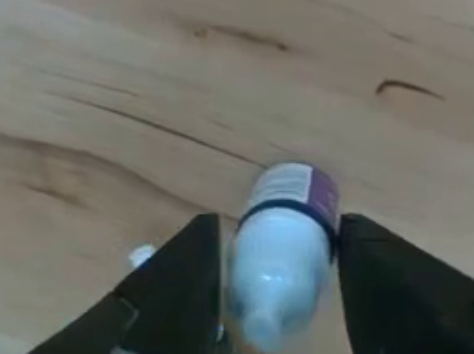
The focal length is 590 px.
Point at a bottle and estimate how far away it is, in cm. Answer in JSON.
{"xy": [284, 240], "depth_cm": 9.7}
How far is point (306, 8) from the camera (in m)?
0.12
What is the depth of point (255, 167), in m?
0.13
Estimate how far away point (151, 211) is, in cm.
13.6
